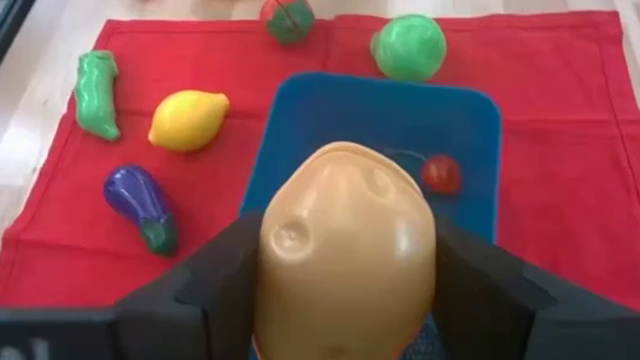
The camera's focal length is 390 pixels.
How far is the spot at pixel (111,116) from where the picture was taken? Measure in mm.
306 mm
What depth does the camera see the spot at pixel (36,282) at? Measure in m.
0.264 m
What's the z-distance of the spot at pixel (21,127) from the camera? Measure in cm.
32.8 cm
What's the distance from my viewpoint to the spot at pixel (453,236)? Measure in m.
0.091 m
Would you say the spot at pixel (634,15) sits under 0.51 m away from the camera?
yes
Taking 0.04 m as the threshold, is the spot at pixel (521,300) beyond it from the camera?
yes
